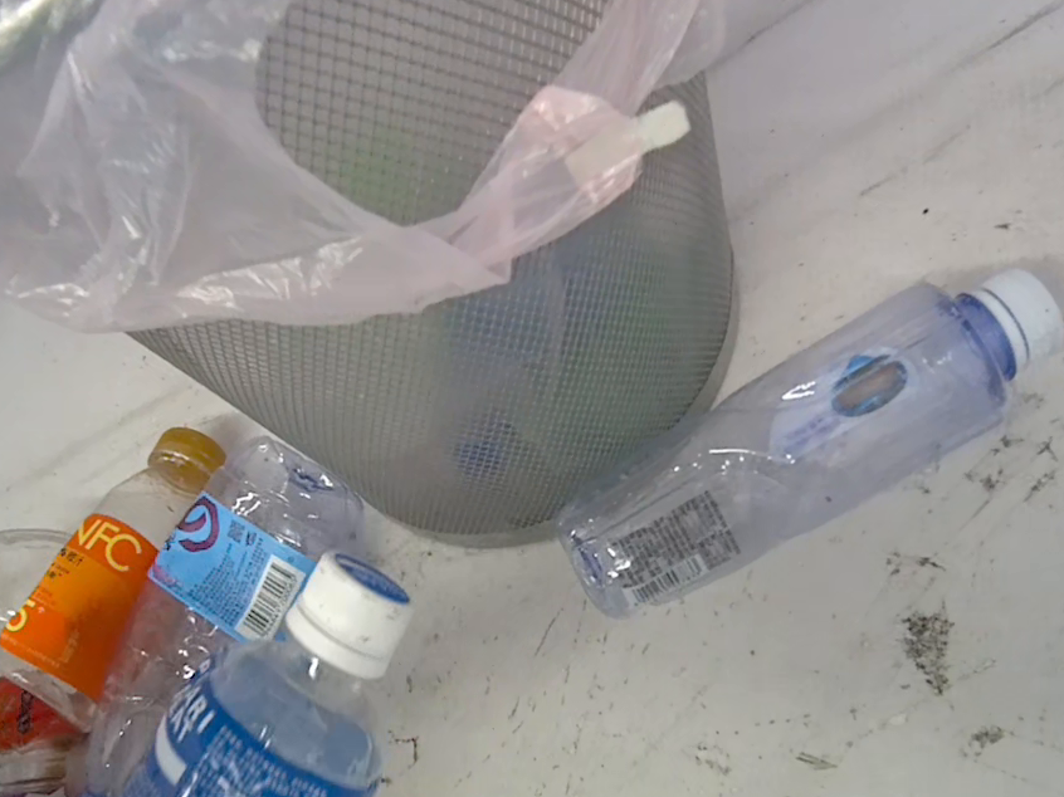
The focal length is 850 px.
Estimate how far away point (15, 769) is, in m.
0.428
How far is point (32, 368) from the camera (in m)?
0.632
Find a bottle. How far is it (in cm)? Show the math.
Pixel: (889, 392)
Edges: (774, 369), (856, 506)
Size in pixels = sqrt((856 - 774)^2 + (506 - 369)^2) = 160 px
Actual size ≈ 5.5 cm
Distance = focal length * actual size / size in pixels = 850 * 5.5 / 160 = 29.2 cm
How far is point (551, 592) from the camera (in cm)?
37.2
